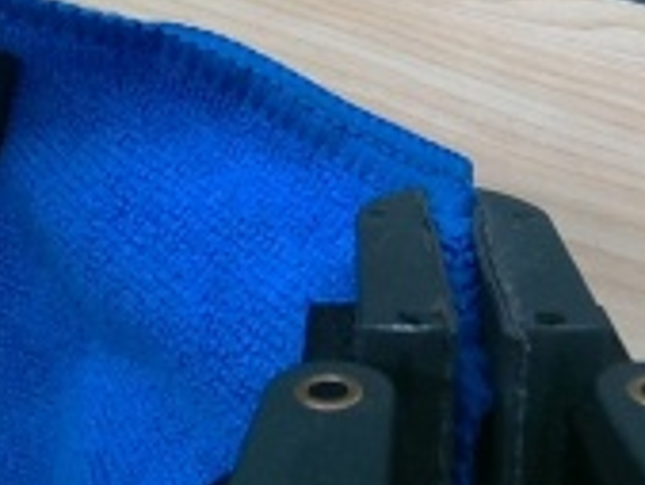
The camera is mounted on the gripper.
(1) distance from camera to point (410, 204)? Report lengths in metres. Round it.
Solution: About 0.10 m
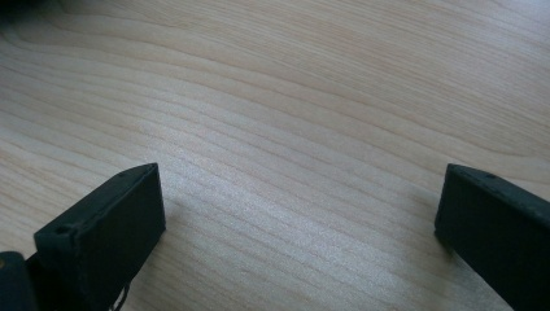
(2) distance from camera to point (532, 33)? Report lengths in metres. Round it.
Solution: About 0.14 m
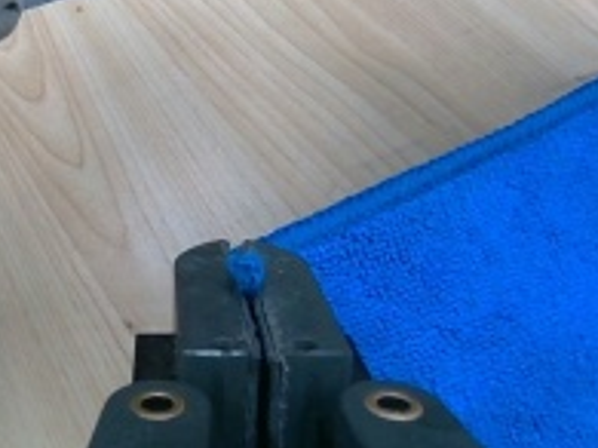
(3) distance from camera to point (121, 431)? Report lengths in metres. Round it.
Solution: About 0.06 m
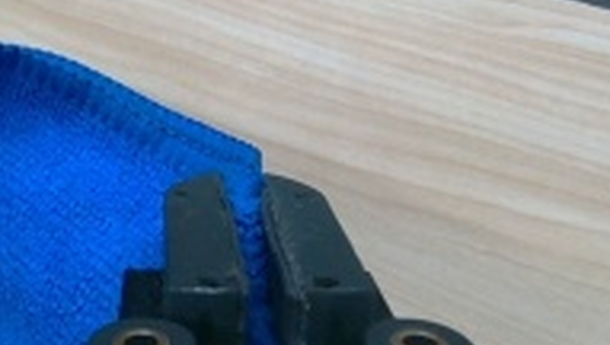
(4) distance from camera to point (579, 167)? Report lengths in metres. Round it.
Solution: About 0.26 m
